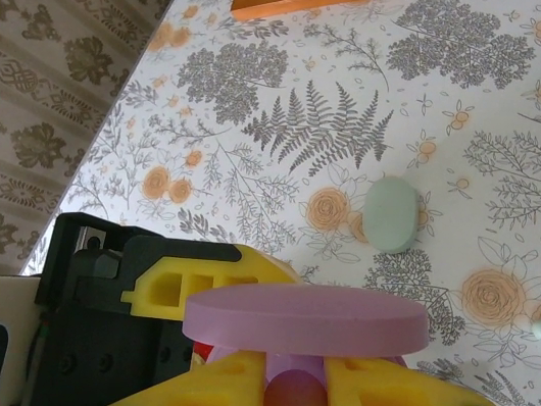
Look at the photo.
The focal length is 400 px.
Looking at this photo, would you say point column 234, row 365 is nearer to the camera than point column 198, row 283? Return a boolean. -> True
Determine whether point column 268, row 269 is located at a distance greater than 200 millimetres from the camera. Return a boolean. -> False
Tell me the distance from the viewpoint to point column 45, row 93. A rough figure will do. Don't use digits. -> Five hundred sixty-one millimetres.
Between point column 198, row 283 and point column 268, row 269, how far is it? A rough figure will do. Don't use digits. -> Twenty-three millimetres.
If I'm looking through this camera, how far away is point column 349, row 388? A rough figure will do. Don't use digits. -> Sixty-eight millimetres.
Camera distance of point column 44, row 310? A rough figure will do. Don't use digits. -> One hundred thirty-nine millimetres.
